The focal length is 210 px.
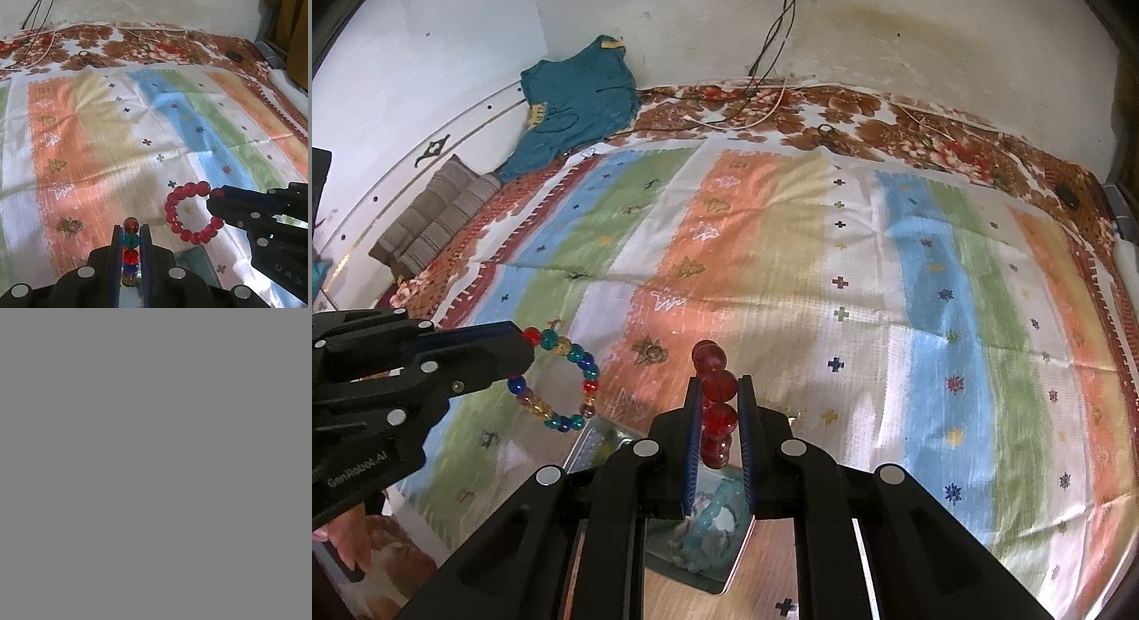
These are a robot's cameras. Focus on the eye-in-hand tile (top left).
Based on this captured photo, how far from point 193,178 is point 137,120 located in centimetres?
18.8

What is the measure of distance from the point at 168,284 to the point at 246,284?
276 millimetres

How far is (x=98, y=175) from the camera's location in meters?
0.351

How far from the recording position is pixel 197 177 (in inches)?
15.60

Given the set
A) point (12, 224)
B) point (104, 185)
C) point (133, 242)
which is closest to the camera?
point (133, 242)

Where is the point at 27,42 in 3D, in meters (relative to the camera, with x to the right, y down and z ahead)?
(-0.490, -0.475, 0.670)

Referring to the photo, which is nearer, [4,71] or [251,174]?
[251,174]

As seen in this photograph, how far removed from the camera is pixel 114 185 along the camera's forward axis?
35.1cm

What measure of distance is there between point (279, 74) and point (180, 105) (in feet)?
2.516

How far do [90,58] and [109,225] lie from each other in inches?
23.93

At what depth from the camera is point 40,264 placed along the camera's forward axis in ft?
0.742

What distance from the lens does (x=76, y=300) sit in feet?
0.181

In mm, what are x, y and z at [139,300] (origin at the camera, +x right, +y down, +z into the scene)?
(-14, 189, 228)

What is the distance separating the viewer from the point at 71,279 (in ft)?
0.215

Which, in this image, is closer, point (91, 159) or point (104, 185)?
point (104, 185)

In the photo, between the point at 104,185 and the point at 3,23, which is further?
the point at 3,23

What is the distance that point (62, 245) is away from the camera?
10.19 inches

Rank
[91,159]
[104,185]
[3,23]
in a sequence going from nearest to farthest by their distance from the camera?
[104,185] < [91,159] < [3,23]

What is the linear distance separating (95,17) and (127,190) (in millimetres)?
842

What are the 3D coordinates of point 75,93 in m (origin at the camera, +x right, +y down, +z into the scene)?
(-0.202, -0.164, 0.516)

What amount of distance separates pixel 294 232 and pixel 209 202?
0.258 feet

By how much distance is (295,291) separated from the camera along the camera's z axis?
0.070 m

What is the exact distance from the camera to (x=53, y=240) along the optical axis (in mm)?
259
